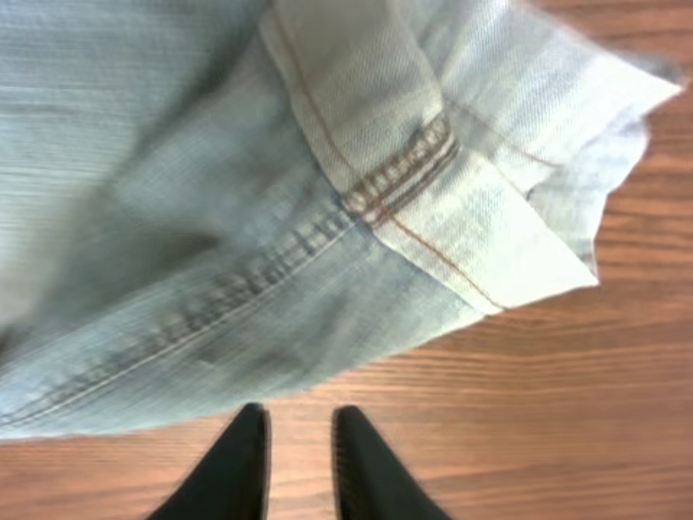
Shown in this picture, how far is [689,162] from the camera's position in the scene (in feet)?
0.628

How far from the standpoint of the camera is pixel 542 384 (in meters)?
0.233

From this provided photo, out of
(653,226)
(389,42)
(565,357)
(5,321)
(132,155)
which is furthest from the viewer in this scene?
(565,357)

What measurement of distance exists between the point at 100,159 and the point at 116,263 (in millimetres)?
40

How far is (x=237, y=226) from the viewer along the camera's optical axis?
158 mm

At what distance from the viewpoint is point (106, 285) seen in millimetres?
175

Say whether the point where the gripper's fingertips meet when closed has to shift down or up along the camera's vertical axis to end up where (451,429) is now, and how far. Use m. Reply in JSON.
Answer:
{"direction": "down", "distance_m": 0.050}

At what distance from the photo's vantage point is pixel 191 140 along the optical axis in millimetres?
154

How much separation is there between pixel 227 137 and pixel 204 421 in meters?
0.138

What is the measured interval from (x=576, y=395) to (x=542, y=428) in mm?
25

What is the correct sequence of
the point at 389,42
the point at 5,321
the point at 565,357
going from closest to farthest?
1. the point at 389,42
2. the point at 5,321
3. the point at 565,357

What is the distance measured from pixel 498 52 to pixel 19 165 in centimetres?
16.4

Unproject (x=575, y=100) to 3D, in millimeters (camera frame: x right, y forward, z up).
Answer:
(71, 152, 50)

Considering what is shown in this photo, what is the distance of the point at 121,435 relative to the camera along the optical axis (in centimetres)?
21.4

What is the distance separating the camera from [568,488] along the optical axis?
27.0 centimetres

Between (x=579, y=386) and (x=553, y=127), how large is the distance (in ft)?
0.459

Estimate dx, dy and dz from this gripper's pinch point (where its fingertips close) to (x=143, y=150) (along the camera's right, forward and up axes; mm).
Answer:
(-62, 65, 73)

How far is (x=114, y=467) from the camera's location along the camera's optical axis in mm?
223

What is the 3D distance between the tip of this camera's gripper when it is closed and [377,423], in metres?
0.146

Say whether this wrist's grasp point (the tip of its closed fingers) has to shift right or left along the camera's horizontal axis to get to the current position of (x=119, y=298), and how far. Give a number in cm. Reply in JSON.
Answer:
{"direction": "left", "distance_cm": 7.9}

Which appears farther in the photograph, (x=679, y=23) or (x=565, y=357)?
(x=565, y=357)

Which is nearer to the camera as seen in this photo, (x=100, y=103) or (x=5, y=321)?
(x=100, y=103)

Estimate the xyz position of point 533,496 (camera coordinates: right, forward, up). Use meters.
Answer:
(0.102, 0.269, -0.130)

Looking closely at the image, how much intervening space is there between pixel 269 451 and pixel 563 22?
0.217 m

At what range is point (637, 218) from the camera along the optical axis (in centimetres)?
19.9

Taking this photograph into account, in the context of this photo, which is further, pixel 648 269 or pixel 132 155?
pixel 648 269

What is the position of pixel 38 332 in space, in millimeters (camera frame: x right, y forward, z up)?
(-127, 180, -30)
